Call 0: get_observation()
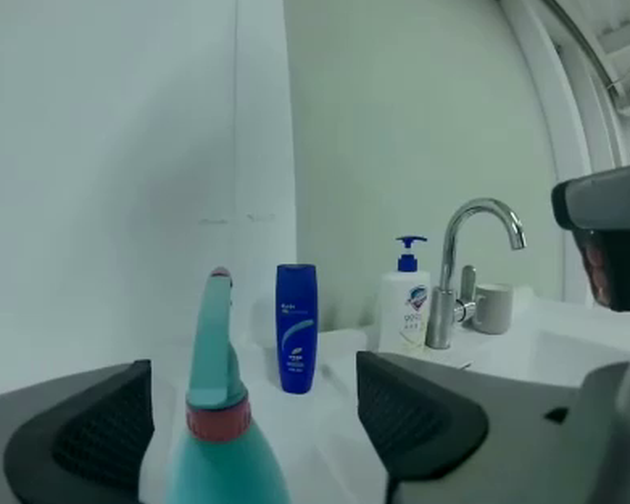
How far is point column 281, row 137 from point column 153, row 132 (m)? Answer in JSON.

{"answer_m": 0.209}

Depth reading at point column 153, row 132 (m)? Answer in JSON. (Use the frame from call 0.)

{"answer_m": 0.297}

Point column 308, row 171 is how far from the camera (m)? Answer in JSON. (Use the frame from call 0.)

{"answer_m": 0.538}

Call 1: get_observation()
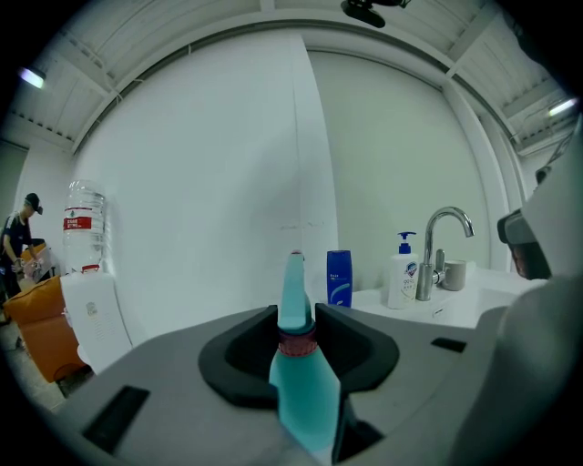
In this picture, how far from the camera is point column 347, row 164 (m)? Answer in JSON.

{"answer_m": 0.514}

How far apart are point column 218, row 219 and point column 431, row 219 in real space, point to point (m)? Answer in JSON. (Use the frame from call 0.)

{"answer_m": 0.572}

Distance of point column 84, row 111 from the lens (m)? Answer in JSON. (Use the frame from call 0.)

{"answer_m": 0.247}

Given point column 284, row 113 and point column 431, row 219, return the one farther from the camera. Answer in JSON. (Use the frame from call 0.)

{"answer": "point column 431, row 219"}

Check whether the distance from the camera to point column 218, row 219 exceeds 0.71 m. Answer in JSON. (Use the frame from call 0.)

{"answer": false}

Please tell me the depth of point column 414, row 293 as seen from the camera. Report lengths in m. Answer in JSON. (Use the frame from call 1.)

{"answer_m": 0.285}

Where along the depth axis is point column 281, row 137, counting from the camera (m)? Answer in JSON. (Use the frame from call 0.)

{"answer_m": 0.372}

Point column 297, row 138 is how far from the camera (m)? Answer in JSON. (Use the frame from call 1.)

{"answer_m": 0.377}

